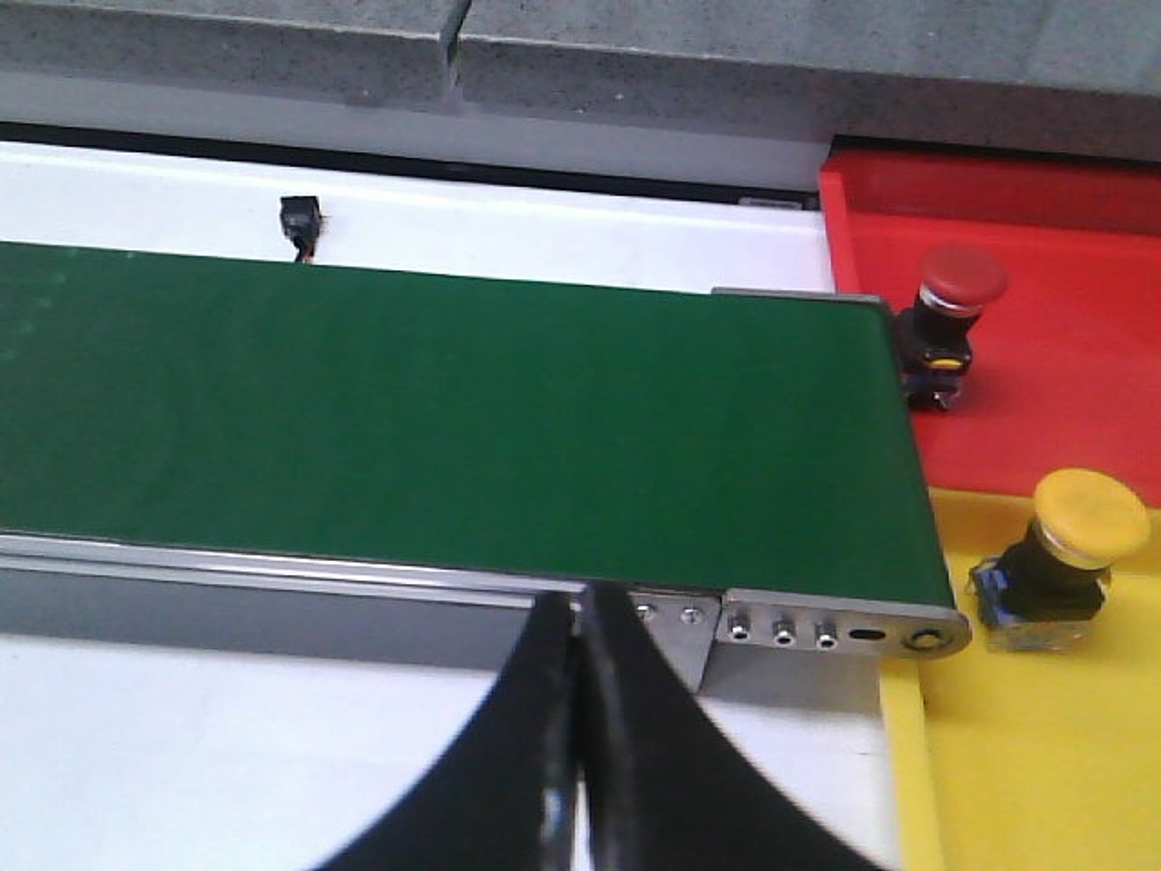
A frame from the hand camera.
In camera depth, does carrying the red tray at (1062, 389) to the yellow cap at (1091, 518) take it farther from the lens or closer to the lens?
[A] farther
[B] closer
[B] closer
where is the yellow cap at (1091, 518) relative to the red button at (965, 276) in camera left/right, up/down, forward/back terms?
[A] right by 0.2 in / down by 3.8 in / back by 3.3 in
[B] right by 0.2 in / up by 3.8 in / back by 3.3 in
[A] right by 0.2 in / down by 3.8 in / back by 3.3 in
